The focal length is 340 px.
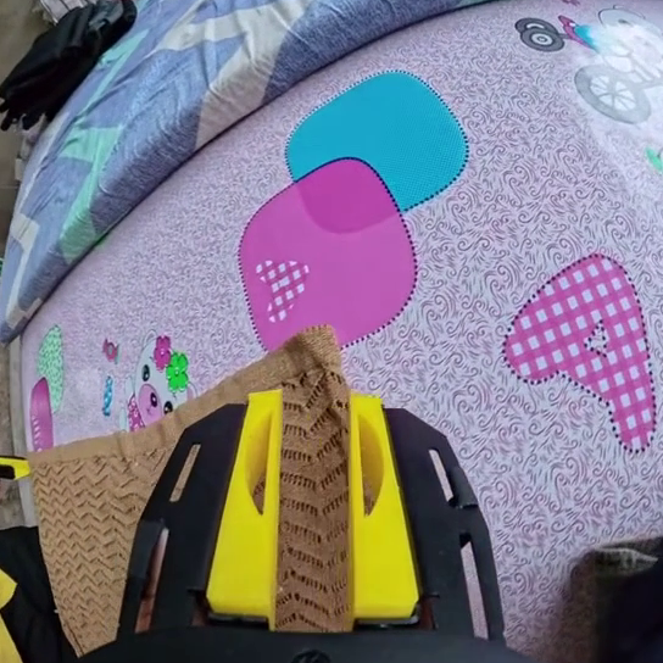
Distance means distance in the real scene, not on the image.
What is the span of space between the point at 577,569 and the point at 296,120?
44.0 centimetres

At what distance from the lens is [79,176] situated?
432 millimetres

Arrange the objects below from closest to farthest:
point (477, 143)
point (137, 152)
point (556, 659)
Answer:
1. point (556, 659)
2. point (477, 143)
3. point (137, 152)

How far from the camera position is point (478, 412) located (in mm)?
202

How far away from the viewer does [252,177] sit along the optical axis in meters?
0.331

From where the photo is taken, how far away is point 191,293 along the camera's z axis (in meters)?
0.338

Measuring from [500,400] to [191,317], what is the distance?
286mm

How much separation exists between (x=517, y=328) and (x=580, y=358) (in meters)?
0.044

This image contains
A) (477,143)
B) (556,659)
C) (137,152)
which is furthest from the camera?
(137,152)

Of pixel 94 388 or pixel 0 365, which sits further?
pixel 0 365

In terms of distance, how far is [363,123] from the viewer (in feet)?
0.933

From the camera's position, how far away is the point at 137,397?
1.163 ft

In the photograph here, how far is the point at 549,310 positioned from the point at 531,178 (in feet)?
0.317

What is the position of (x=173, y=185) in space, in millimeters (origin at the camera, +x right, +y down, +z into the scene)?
(-194, -192, 395)

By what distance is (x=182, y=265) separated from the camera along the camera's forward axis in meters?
0.354

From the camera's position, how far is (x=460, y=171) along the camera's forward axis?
0.781 ft

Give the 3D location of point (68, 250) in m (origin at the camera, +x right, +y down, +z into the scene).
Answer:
(-0.407, -0.149, 0.445)

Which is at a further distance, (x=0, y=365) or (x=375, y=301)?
(x=0, y=365)

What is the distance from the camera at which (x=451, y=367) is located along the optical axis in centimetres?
21.6

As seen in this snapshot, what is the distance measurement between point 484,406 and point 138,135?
18.60 inches

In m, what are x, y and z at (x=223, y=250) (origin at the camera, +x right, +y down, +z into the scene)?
(-0.104, -0.083, 0.328)

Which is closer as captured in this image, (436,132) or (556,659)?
(556,659)

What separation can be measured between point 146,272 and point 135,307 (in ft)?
0.149
